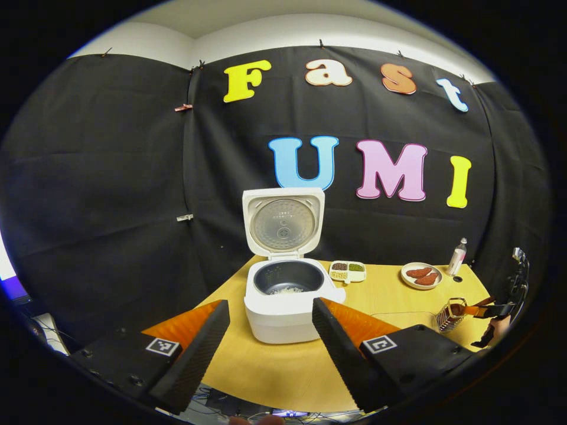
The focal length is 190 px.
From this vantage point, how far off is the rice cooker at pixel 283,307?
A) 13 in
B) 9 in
A)
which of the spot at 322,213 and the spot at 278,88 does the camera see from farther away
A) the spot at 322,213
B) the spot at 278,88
B)
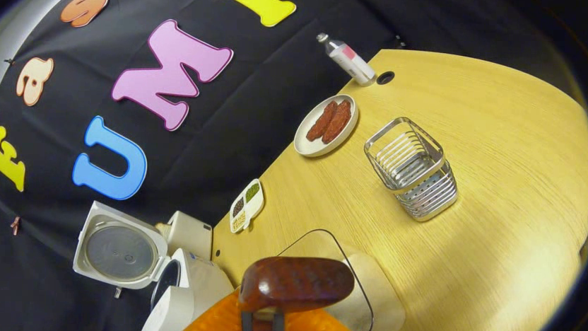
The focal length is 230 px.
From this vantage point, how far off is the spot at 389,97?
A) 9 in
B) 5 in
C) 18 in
C)
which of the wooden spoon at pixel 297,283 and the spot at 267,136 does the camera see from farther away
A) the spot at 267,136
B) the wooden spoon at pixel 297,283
A)
